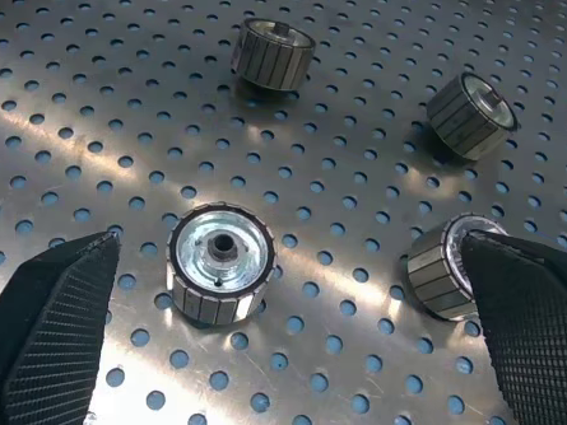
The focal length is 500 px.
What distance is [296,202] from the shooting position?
0.759 ft

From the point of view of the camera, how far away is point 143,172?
22.0cm

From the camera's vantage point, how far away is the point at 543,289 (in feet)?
0.27

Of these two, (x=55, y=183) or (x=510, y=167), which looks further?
(x=510, y=167)

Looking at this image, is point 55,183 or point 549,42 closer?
point 55,183

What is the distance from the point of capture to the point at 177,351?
0.18 m

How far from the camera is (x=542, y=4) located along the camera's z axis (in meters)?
0.38

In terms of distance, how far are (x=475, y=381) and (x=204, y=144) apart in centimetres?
15.1

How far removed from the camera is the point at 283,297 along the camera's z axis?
0.672ft

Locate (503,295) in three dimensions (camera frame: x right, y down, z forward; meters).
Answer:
(0.038, 0.014, 0.092)

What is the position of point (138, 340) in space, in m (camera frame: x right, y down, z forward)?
(-0.053, 0.047, 0.183)

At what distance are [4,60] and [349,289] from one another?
198 mm

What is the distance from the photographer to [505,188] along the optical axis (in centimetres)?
27.2

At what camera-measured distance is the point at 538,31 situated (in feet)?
1.17

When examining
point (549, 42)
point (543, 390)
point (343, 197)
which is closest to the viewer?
point (543, 390)

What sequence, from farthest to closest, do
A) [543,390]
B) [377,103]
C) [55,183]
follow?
[377,103]
[55,183]
[543,390]

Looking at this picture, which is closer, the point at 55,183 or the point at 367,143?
the point at 55,183

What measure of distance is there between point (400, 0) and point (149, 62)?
17.8cm

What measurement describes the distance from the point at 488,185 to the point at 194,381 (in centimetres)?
17.7

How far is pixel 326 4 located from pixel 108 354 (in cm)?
24.6

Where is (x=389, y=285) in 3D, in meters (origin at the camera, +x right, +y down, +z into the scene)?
(0.044, 0.031, 0.220)

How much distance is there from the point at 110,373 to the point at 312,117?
157 mm

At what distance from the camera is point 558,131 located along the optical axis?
0.30m
